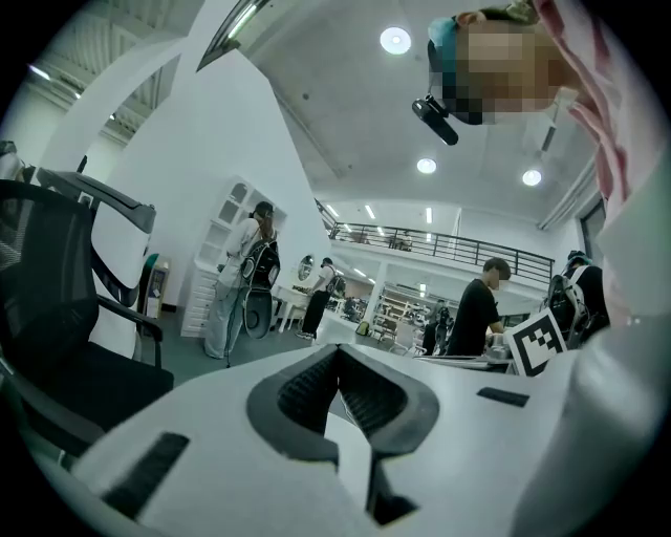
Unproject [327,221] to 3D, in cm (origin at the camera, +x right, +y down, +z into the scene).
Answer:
(-30.4, -181.9, 613.3)

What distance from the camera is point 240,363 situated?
51.27 inches

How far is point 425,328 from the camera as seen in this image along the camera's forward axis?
3648 millimetres

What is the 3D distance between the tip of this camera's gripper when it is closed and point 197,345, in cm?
187.3

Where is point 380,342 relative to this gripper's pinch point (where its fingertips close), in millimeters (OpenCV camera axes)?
(1208, 1986, 3879)

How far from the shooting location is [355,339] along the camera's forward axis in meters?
3.80

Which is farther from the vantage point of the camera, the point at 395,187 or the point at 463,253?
the point at 395,187

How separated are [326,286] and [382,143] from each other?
4941 mm

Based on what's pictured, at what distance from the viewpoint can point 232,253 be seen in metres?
1.19

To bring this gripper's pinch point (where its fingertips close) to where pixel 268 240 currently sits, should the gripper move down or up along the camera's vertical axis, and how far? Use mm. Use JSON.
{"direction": "up", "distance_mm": 283}

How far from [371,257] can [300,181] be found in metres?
3.14

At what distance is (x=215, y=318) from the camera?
1.19m

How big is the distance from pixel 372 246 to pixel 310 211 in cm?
251.2

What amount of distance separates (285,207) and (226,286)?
1737 mm

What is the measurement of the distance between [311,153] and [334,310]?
6.39 meters

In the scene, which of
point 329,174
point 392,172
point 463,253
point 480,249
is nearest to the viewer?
point 480,249

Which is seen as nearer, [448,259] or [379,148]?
[448,259]

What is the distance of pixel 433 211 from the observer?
560.8cm

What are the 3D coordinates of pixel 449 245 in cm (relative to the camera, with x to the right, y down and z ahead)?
(376.7, -71.8, 456.1)

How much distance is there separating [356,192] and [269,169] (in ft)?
15.32

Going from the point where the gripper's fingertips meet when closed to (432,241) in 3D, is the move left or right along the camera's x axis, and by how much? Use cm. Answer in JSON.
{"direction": "right", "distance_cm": 335.3}

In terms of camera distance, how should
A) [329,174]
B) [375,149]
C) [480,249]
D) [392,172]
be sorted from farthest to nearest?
[329,174] → [392,172] → [375,149] → [480,249]

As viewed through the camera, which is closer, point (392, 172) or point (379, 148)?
point (379, 148)

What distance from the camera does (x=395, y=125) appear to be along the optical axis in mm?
3517

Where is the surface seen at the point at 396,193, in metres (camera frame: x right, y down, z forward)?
(2.288, -2.764, 5.367)

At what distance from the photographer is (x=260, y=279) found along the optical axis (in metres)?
1.31

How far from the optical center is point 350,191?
20.171 feet
